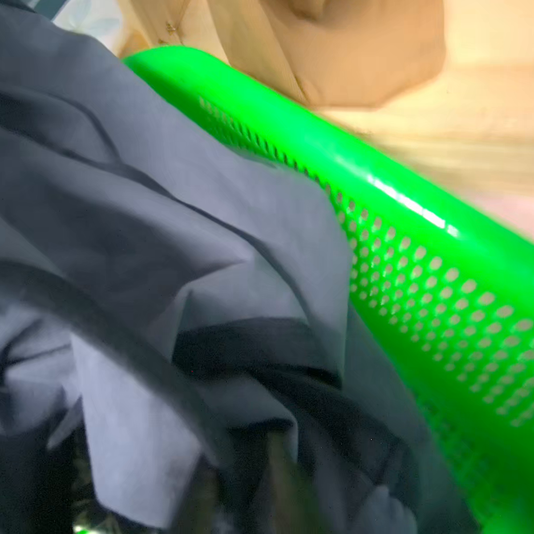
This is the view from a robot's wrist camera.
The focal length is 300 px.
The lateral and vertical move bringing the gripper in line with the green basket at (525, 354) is 11.6 centimeters right and 0.7 centimeters up.
